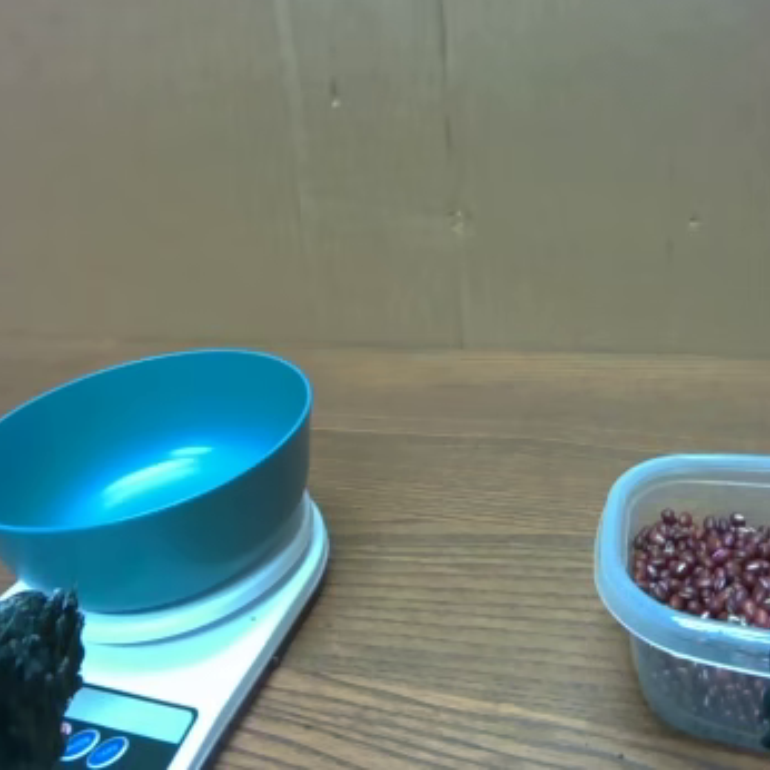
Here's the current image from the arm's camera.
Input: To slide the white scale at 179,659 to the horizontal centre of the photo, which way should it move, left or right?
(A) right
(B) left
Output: A
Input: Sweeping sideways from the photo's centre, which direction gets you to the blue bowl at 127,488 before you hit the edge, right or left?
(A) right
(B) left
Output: B
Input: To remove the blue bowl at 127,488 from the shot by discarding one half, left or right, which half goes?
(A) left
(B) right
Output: A
